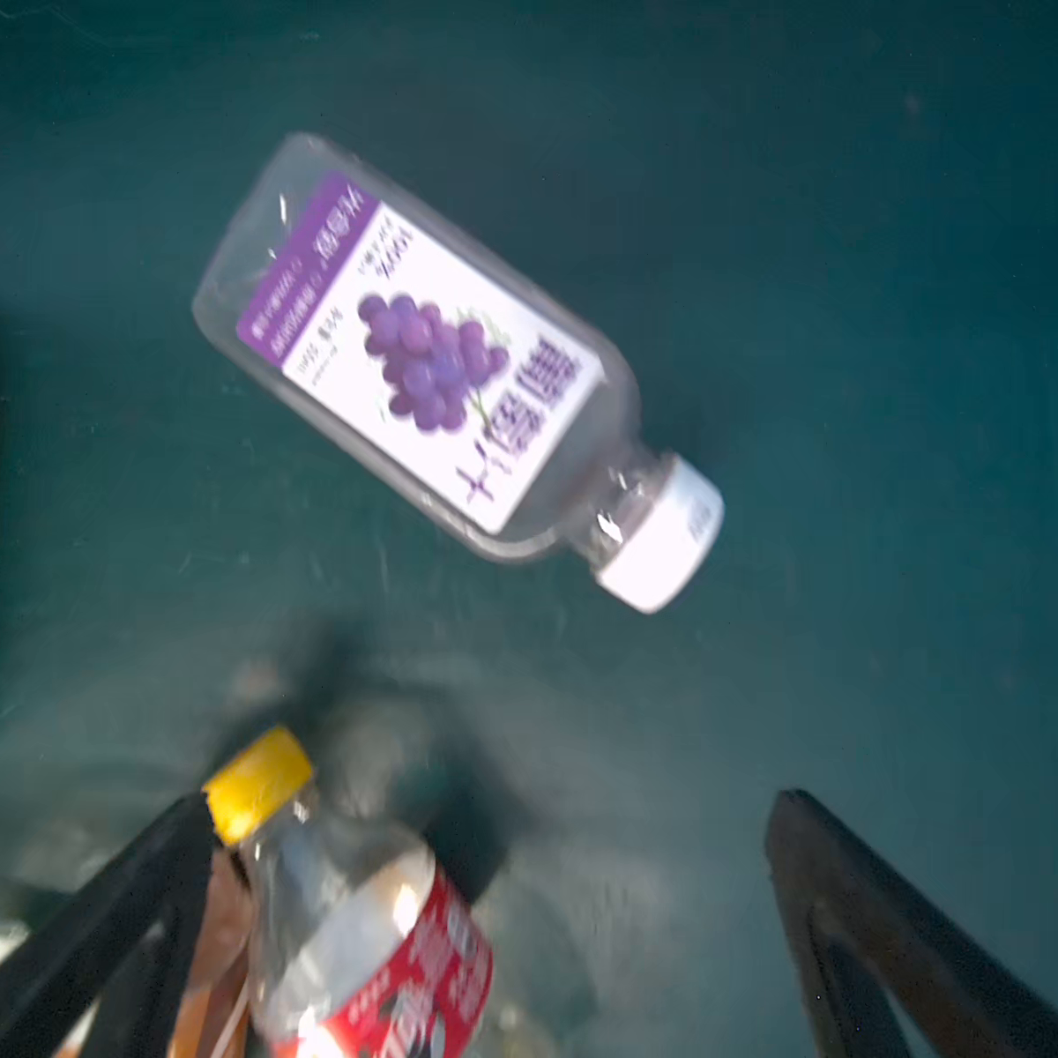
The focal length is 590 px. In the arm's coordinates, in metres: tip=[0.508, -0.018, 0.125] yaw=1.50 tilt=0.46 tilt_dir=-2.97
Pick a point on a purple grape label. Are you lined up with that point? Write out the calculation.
Purple grape label: pixel (434, 367)
Where the gripper would land: (511, 642)
Offset right in the picture ≈ -0.019 m
Offset up in the picture ≈ 0.081 m
Picture right, in the arm's axes = (cos(yaw), sin(yaw)) = (cos(1.50), sin(1.50)) = (0.071, 0.997)
Picture up, in the arm's axes = (-sin(yaw), cos(yaw)) = (-0.997, 0.071)
Move = offset right × picture right + offset up × picture up = -0.019 × (0.071, 0.997) + 0.081 × (-0.997, 0.071) = (-0.082, -0.013) m
Target = tip + move = (0.508, -0.018) + (-0.082, -0.013) = (0.426, -0.031) m
Distance to move = √((-0.082)² + (-0.013)²) = 0.083 m
Lined up (within 0.02 m)? 0.083 ≥ 0.02, so no
